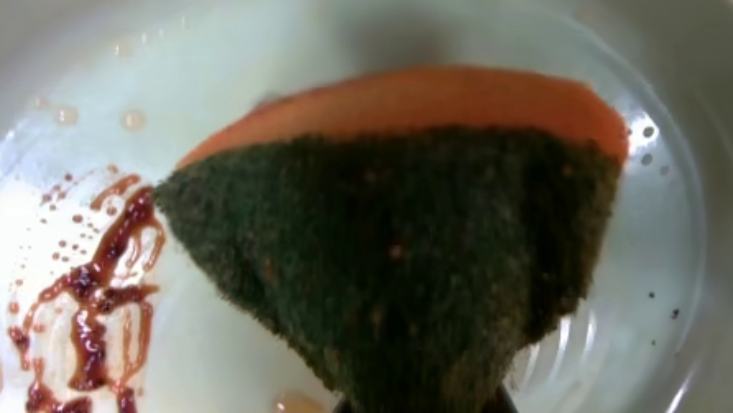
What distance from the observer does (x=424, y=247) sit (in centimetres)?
7.0

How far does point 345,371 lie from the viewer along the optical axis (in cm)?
7.3

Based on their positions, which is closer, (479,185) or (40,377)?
(479,185)

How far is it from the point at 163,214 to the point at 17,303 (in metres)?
0.030

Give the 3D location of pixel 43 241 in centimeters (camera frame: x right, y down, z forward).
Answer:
(-5.3, 0.5, 9.4)

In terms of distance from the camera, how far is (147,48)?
0.268 ft

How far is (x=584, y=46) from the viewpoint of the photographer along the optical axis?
0.087 meters

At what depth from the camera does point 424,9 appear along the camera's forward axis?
0.082 metres

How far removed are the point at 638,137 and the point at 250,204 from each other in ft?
0.238

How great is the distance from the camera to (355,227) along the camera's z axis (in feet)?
0.236

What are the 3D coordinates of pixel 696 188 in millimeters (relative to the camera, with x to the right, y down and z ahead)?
(68, -4, 103)

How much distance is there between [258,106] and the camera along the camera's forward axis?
8.8 cm

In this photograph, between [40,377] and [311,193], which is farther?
[40,377]

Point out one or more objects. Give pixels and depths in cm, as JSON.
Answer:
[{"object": "green-and-orange sponge", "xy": [398, 255], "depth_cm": 7.0}, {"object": "pale mint-white round plate", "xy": [725, 208], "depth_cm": 10.3}]

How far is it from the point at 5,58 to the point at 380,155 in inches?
2.13

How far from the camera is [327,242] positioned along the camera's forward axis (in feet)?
0.240

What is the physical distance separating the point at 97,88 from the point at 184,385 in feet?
0.199

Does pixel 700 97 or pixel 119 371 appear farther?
pixel 119 371
